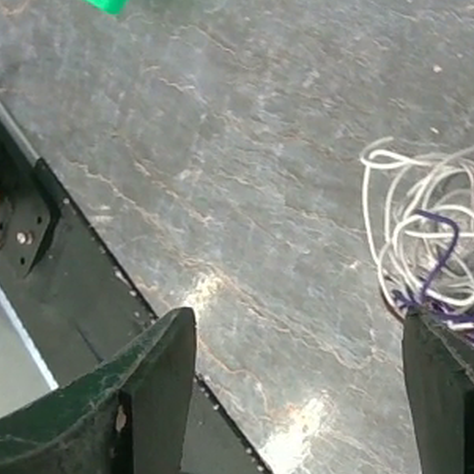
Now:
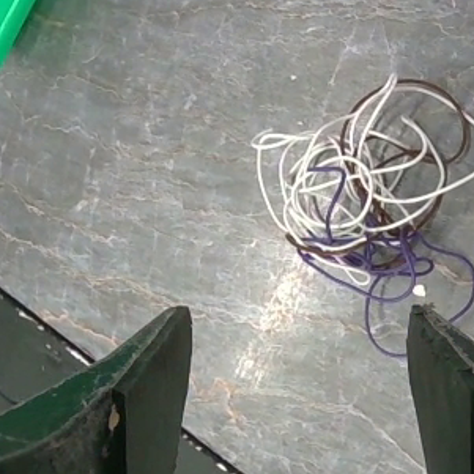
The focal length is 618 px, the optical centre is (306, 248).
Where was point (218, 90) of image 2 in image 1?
[344, 70]
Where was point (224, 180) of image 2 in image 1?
[334, 181]
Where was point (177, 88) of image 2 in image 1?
[299, 60]
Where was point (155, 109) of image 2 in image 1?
[272, 81]
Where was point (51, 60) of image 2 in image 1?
[176, 5]
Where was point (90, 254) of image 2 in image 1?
[186, 230]
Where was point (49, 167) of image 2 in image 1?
[160, 126]
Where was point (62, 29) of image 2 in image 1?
out of view
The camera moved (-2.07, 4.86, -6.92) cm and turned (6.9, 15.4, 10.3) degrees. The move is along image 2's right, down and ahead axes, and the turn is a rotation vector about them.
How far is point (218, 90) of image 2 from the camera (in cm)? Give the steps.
Match in image 1: (344, 70)
Lens distortion: small
With the camera's turn undone = (344, 70) rotated by (-6.9, -15.4, -10.3) degrees = (152, 156)
Parallax in x = 152 − 218 = -66 px
Pixels from centre = 152 − 306 = -154 px
Depth = (focal length × move right − pixels from centre × move ahead) / parallax = (618 × (-2.07) − (-154) × (-6.92)) / (-66) = (-1279.26 − 1065.68) / (-66) = -2344.94 / (-66) = 35.5 cm
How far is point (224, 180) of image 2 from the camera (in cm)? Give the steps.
Match in image 1: (334, 181)
Lens distortion: small
With the camera's turn undone = (334, 181) rotated by (-6.9, -15.4, -10.3) degrees = (161, 266)
Parallax in y = 266 − 180 = 86 px
Pixels from centre = 266 − 248 = 18 px
Depth = (focal length × move down − pixels from centre × move ahead) / parallax = (618 × 4.86 − 18 × (-6.92)) / 86 = (3003.48 − (-124.56)) / 86 = 3128.04 / 86 = 36.4 cm
